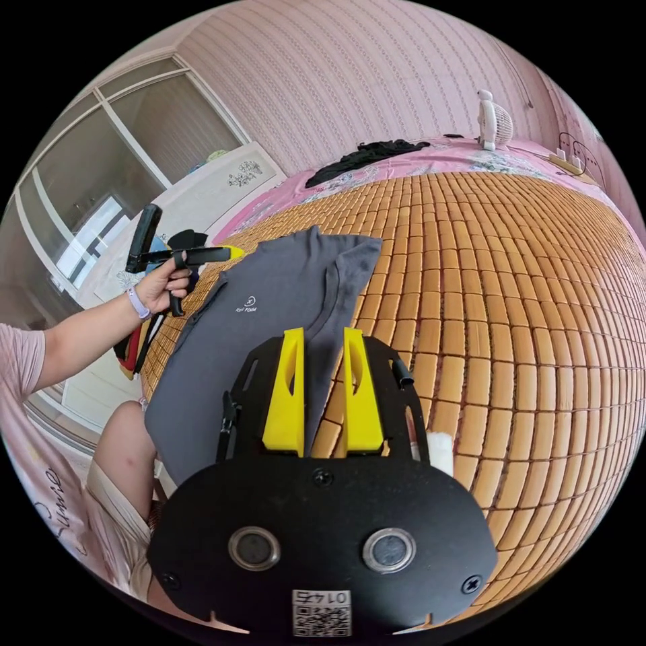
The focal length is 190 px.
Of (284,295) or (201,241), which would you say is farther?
(201,241)

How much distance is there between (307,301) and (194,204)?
1.440 metres

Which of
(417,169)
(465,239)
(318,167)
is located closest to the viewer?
(465,239)

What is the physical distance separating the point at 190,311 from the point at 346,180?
808 mm

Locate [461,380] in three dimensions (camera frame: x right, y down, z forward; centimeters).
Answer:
(12.2, 4.6, 13.5)

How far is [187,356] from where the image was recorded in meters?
0.374

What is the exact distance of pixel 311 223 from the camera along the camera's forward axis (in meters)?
0.493

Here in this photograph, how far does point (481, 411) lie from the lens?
0.113m

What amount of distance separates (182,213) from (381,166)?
129.0 centimetres

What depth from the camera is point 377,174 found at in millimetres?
551

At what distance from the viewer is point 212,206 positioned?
3.634ft

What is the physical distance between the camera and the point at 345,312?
0.797 feet

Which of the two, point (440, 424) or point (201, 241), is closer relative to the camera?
point (440, 424)

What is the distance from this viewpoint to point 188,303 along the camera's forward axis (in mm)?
634

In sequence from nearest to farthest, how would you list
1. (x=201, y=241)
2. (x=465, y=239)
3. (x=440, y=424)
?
(x=440, y=424) < (x=465, y=239) < (x=201, y=241)

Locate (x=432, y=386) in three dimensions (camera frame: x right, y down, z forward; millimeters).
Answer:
(97, 52, 146)

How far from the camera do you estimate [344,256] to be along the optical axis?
0.313m

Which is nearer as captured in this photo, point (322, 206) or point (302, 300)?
point (302, 300)

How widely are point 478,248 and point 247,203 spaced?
1.689 meters

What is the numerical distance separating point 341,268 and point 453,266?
172 millimetres

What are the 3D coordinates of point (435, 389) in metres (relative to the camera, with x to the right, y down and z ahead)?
(0.098, 0.055, 0.143)

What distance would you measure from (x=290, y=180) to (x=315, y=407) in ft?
5.882

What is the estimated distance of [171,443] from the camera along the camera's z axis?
24.6cm
